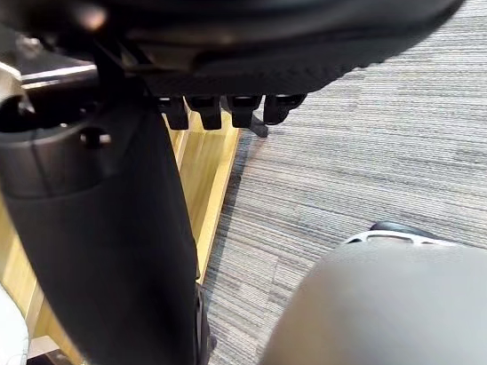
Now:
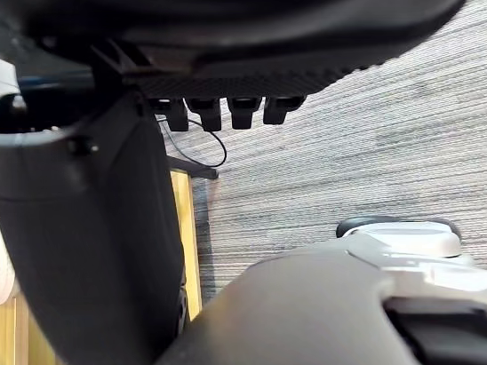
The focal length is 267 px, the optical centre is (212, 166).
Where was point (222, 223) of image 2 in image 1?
[254, 182]
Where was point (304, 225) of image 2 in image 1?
[338, 212]
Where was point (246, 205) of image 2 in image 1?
[285, 174]
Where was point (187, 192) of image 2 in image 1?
[233, 140]
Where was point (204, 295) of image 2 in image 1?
[213, 240]
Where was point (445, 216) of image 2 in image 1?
out of view
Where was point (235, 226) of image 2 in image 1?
[266, 189]
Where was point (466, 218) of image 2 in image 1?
out of view
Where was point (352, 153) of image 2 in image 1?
[421, 158]
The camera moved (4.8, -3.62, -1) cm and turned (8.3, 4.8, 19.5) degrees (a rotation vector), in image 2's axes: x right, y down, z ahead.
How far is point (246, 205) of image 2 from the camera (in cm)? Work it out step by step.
Same point in image 1: (285, 174)
Lens distortion: small
With the camera's turn undone = (285, 174) rotated by (-8.3, -4.8, -19.5) degrees = (267, 191)
Disparity in x = 267 - 246 = 21 px
Pixels from centre = 267 - 212 = 55 px
Depth = (focal length * move right - pixels from centre * move ahead) / disparity = (267 * 4.8 - 55 * (-1)) / 21 = (1281.6 - (-55)) / 21 = 1336.6 / 21 = 63.6 cm
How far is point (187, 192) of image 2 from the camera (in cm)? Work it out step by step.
Same point in image 1: (233, 140)
Lens distortion: small
With the camera's turn undone = (233, 140) rotated by (-8.3, -4.8, -19.5) degrees = (208, 176)
Disparity in x = 208 - 187 = 21 px
Pixels from centre = 208 - 212 = -4 px
Depth = (focal length * move right - pixels from centre * move ahead) / disparity = (267 * 4.8 - (-4) * (-1)) / 21 = (1281.6 - 4) / 21 = 1277.6 / 21 = 60.8 cm
